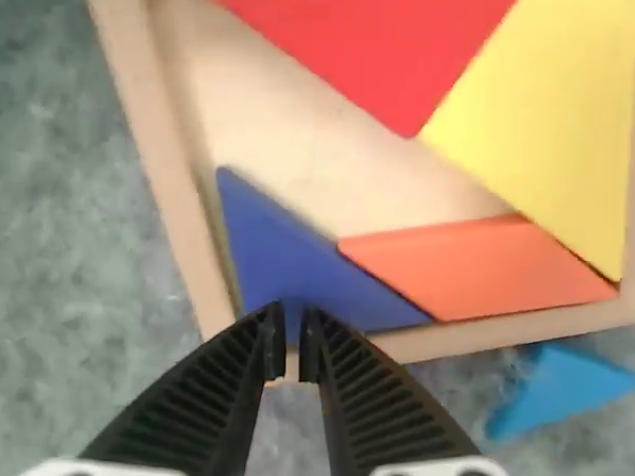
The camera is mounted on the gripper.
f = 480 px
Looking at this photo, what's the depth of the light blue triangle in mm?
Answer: 144 millimetres
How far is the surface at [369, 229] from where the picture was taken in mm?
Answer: 128 millimetres
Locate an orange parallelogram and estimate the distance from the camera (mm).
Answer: [472, 269], 130 millimetres
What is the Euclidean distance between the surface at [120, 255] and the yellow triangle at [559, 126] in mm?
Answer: 115 millimetres
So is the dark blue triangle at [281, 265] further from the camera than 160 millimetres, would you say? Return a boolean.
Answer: false
